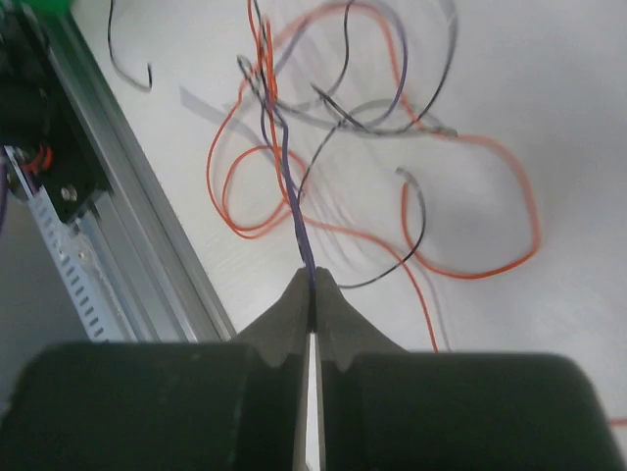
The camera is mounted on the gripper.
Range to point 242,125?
Looks like 258 millimeters.

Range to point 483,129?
Looks like 193 millimeters.

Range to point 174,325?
Looks like 306 millimeters.

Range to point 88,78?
Looks like 324 millimeters.

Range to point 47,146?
Looks like 336 millimeters.

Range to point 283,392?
Looks like 45 millimeters.

